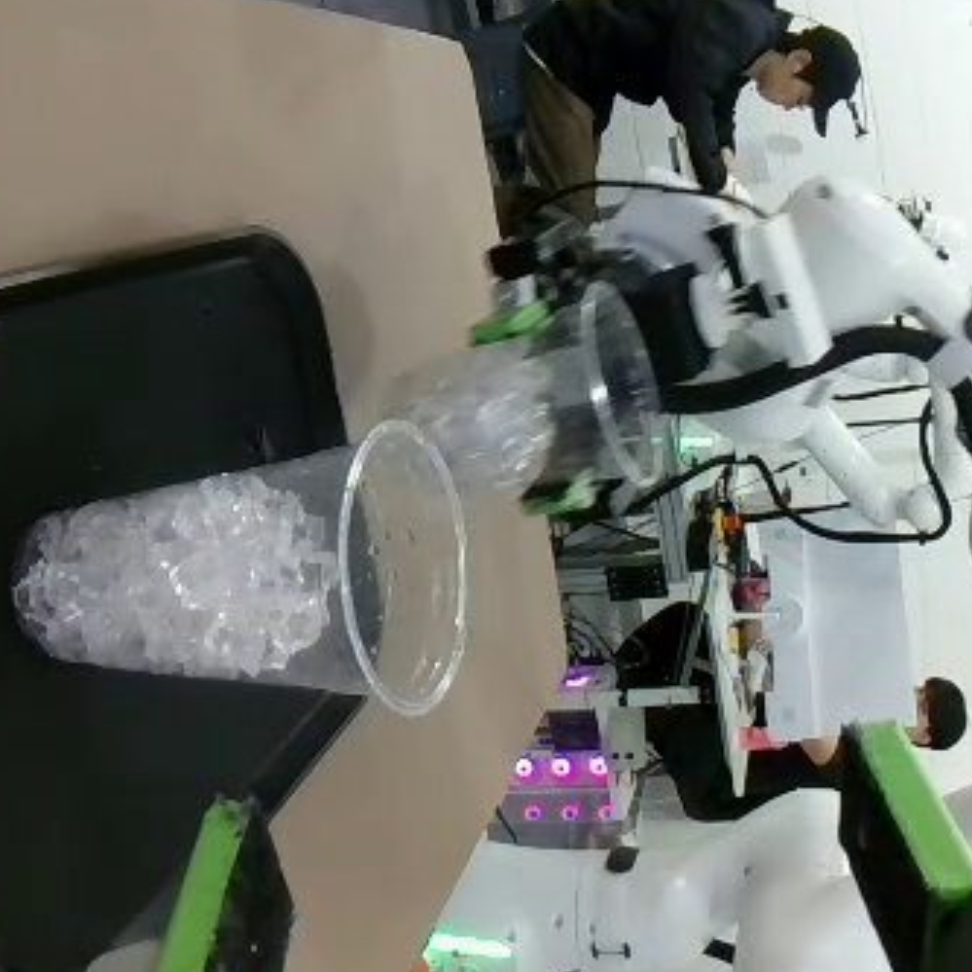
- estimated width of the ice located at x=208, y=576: 61 mm
